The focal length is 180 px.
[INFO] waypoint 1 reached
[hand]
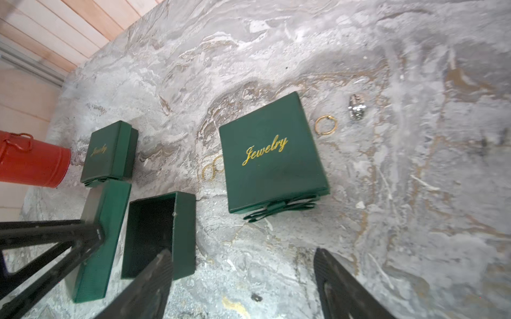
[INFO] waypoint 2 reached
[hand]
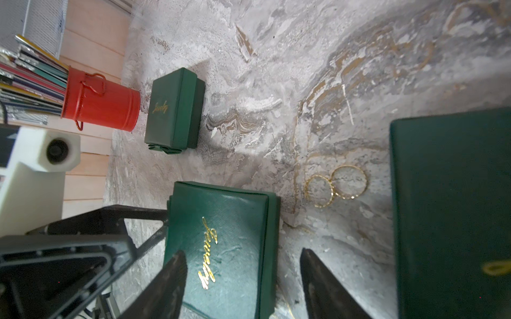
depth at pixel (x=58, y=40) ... 39.3 centimetres
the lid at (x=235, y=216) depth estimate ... 12.2 centimetres
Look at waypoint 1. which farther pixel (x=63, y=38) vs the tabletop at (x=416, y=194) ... pixel (x=63, y=38)
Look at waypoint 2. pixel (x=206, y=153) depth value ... 21.2 centimetres
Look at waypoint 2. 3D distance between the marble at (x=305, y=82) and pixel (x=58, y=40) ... 59.8 centimetres
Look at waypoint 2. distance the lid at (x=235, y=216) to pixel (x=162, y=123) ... 15.5 centimetres
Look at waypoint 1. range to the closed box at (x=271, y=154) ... 16.0 centimetres
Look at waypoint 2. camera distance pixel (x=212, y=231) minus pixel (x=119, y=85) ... -22.8 centimetres
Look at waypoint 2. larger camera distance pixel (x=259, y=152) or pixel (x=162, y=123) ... pixel (x=162, y=123)
